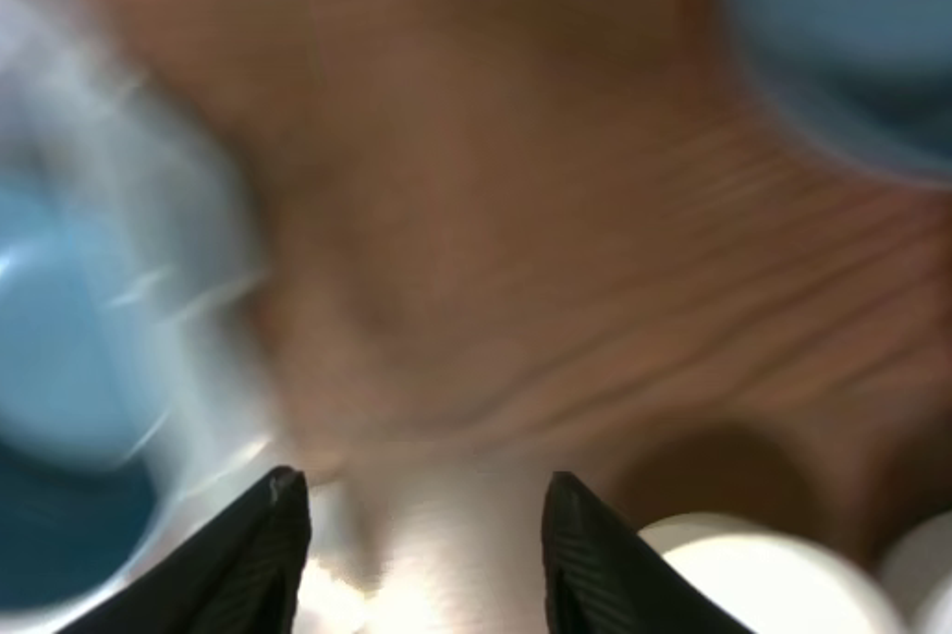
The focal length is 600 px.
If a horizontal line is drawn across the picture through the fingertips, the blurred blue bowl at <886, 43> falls above it.
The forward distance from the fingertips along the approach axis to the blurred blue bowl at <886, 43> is 201 mm.
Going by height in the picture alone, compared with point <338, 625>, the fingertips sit higher.
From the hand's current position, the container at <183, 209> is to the left.
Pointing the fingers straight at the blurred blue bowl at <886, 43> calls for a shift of 195 mm right and 65 mm up.
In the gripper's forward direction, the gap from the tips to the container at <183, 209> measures 198 mm.
